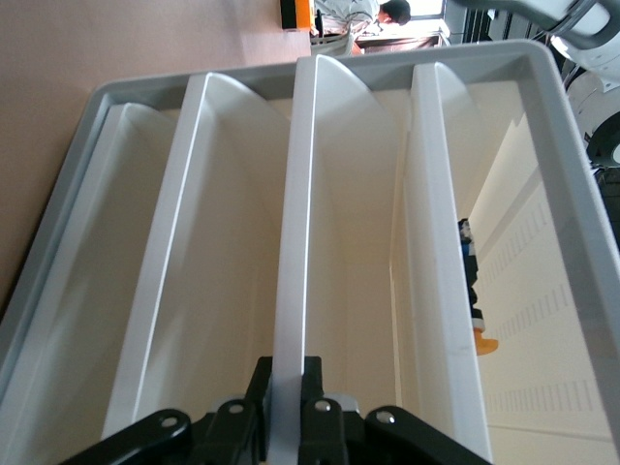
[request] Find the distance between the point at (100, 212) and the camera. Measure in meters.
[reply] around 0.224 m
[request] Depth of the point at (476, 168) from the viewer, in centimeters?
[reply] around 28.0 cm
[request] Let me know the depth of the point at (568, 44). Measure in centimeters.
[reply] around 48.2 cm
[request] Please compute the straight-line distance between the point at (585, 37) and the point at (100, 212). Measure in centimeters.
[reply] around 57.9 cm
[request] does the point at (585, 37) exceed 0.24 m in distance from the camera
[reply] yes
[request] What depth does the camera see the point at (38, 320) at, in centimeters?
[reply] around 18.9 cm
